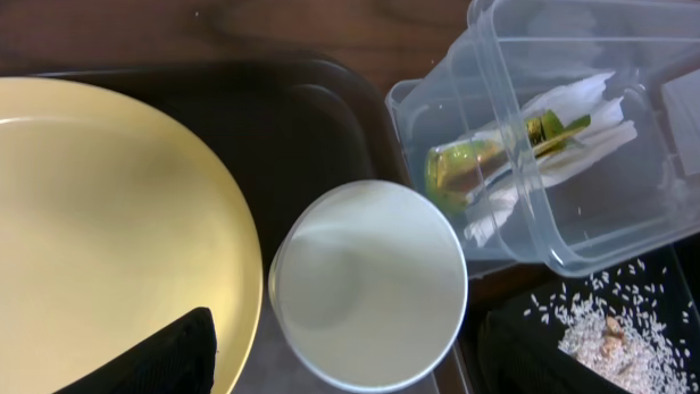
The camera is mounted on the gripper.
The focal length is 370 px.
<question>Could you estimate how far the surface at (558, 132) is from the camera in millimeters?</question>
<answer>roughly 274 mm</answer>
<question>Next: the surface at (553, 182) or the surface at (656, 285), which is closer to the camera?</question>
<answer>the surface at (553, 182)</answer>
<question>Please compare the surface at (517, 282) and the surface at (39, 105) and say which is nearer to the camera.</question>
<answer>the surface at (39, 105)</answer>
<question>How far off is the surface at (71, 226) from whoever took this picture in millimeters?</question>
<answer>roughly 172 mm</answer>
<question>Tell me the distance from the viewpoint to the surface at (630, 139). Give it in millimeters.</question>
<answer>roughly 314 mm</answer>
